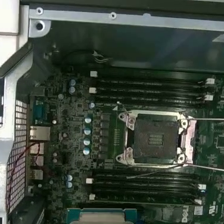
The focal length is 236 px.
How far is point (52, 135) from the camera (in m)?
0.32
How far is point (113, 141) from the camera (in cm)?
31.9
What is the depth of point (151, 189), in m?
0.32
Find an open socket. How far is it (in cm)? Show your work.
Pixel: (155, 138)
Endpoints: (179, 164), (182, 113)
Apparent size = √((182 − 179)² + (164 − 113)²) = 51 px
True size ≈ 6.9 cm
Depth = focal length × true size / apparent size = 236 × 6.9 / 51 = 31.9 cm
